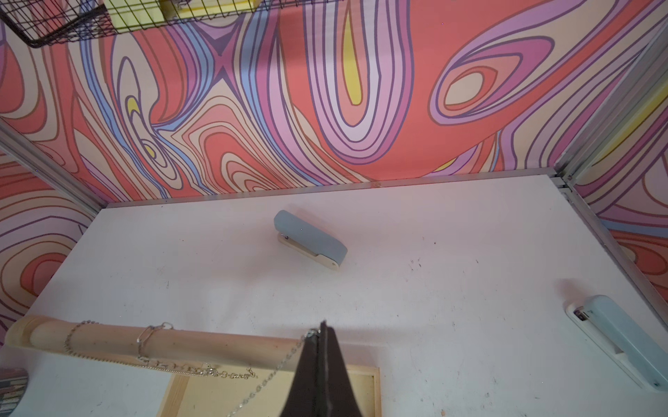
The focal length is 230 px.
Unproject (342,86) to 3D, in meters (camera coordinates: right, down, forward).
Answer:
(0.037, -0.209, 0.432)

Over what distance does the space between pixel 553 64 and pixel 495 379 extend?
1.549 feet

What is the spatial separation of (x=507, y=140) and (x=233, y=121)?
0.581 m

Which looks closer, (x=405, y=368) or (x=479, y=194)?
(x=405, y=368)

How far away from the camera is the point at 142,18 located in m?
0.203

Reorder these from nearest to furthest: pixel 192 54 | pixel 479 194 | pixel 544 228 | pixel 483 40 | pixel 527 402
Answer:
1. pixel 527 402
2. pixel 483 40
3. pixel 192 54
4. pixel 544 228
5. pixel 479 194

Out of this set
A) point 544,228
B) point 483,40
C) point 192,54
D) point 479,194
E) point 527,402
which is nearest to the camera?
point 527,402

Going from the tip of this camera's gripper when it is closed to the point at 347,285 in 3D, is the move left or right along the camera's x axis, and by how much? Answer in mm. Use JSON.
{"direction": "right", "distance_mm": 44}

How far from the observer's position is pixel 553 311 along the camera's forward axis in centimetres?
35.7

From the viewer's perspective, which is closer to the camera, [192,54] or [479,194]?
[192,54]

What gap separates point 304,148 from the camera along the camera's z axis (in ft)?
1.746

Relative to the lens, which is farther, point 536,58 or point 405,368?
point 536,58

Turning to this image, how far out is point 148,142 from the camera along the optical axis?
1.749ft

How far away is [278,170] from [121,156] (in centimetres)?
37.7

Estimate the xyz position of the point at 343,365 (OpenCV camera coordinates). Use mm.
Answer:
(7, 46, 73)

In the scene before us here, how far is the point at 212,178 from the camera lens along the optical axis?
60.4 cm

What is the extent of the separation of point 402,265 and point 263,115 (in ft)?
1.272

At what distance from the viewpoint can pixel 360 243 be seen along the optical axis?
1.551ft

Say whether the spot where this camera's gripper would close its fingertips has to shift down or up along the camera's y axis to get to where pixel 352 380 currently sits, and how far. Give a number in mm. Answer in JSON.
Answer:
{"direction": "down", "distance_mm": 185}

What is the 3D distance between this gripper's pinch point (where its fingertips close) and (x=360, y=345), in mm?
318

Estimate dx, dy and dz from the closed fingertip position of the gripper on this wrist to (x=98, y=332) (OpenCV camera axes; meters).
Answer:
(-0.173, 0.039, 0.085)

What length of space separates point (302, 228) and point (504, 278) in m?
0.357

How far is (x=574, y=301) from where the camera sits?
0.360 m

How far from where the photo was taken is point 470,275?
405mm

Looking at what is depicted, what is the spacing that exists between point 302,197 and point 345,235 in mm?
147

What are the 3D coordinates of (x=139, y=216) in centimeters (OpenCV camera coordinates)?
(-47.7, 2.0, 61.0)

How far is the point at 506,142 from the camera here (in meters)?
0.499
